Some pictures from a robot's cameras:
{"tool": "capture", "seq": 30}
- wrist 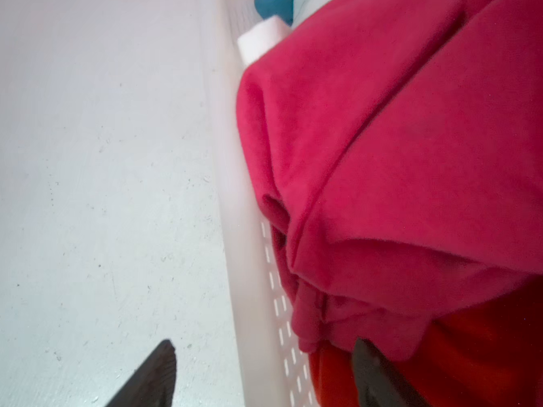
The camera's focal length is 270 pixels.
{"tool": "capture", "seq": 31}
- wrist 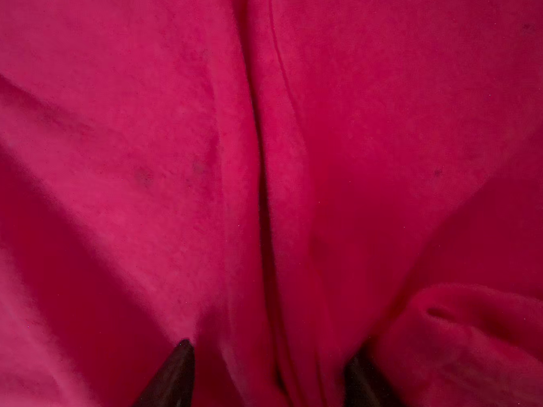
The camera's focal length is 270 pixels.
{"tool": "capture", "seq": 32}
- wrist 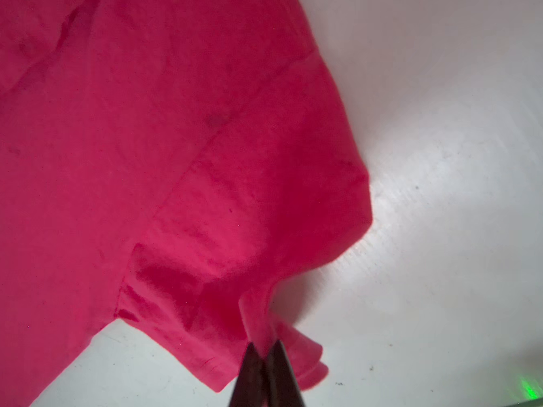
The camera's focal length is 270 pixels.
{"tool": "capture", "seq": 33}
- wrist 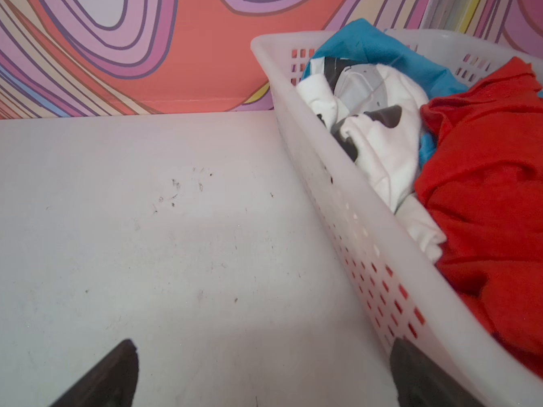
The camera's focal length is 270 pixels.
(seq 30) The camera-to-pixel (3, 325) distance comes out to 209 millimeters.
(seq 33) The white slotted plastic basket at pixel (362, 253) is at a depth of 157 millimeters.
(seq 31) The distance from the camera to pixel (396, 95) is 92 millimeters.
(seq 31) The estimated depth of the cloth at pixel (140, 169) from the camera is 96 millimeters.
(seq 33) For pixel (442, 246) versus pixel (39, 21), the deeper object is pixel (39, 21).
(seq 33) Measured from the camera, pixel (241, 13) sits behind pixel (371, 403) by 212 millimeters.
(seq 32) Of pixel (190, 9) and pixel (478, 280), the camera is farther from pixel (478, 280).
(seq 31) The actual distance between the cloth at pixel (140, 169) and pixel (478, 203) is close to 114 millimeters.
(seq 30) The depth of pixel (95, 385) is 195 millimeters.
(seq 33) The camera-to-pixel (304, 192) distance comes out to 279 millimeters.
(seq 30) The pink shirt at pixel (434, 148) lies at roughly 87 millimeters from the camera.
